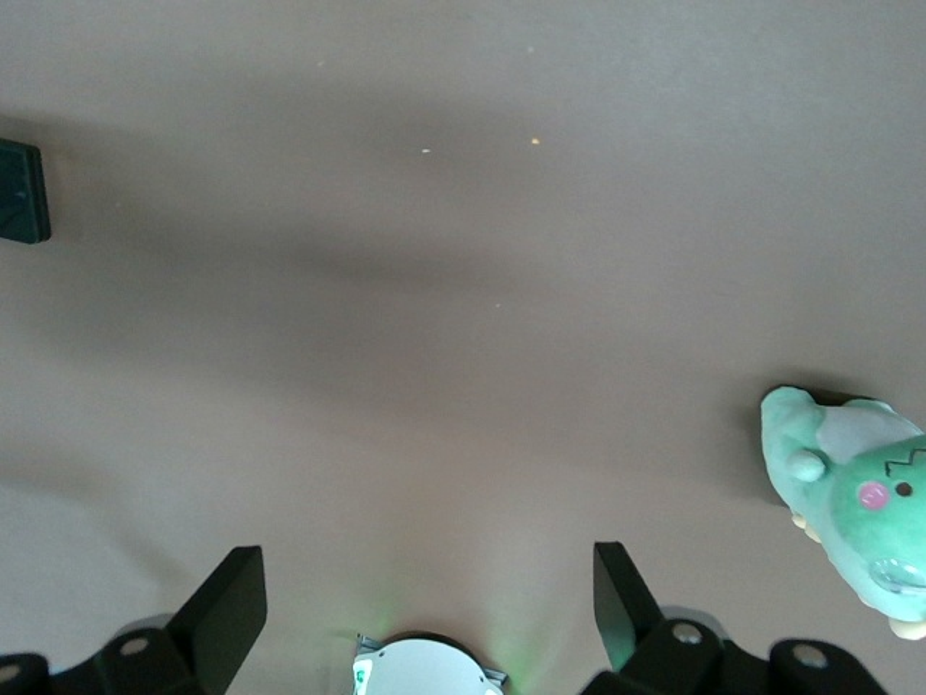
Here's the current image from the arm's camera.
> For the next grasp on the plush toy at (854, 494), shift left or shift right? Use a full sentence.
With the gripper as reference, the plush toy at (854, 494) sits to the right.
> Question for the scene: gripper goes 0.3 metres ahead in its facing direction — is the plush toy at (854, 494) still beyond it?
no
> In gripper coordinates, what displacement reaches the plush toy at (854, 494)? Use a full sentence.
Using the gripper's own axes, the move from the fingertips to the plush toy at (854, 494) is 0.262 metres to the right, 0.055 metres down and 0.184 metres forward.
